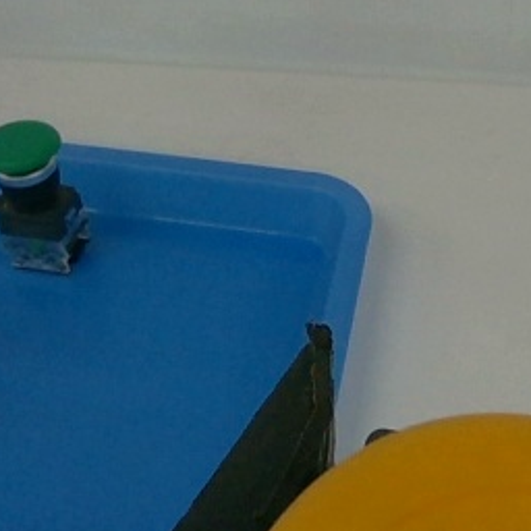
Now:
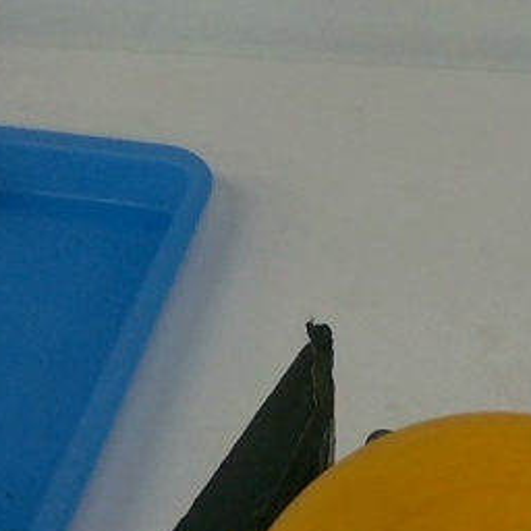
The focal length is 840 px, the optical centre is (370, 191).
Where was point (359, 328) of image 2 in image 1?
[530, 366]
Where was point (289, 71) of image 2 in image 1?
[408, 92]
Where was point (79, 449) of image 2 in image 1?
hidden
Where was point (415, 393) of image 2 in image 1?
out of view
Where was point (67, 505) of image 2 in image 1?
out of view
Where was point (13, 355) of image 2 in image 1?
[185, 397]
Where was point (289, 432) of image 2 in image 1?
on the gripper
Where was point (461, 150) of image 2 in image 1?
out of view
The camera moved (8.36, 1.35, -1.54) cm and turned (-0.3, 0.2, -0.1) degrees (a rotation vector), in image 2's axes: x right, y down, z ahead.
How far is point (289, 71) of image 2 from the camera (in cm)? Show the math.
Match in image 1: (408, 92)
Lens distortion: small
Without the rotation = (408, 92) rotated by (0.3, -0.2, 0.1) degrees = (405, 88)
Disparity in x = 405 - 289 = 116 px
Pixels from centre = 405 - 370 = 35 px
Depth = (focal length * move right - pixels from centre * move ahead) / disparity = (840 * 8.36 - 35 * (-1.54)) / 116 = (7022.4 - (-53.9)) / 116 = 7076.3 / 116 = 61.0 cm
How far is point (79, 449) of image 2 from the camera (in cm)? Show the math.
Match in image 1: hidden, so can't triangulate
Estimated depth ~ 32.8 cm
